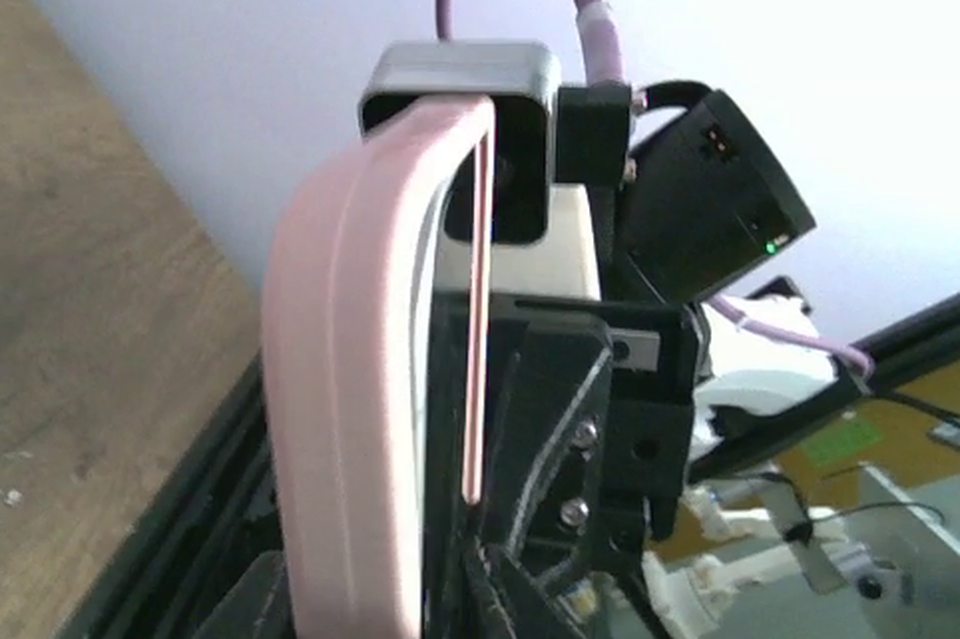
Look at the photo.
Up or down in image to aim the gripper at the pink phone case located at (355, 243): Up
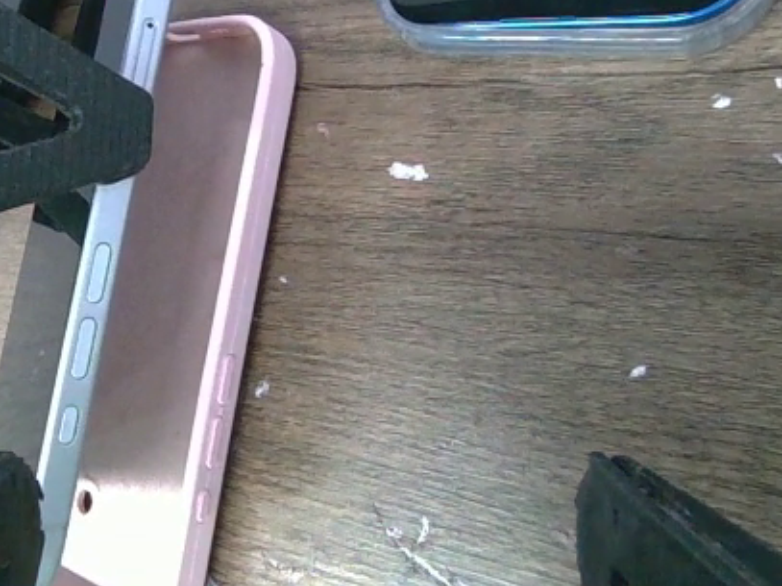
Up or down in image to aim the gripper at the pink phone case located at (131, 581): Down
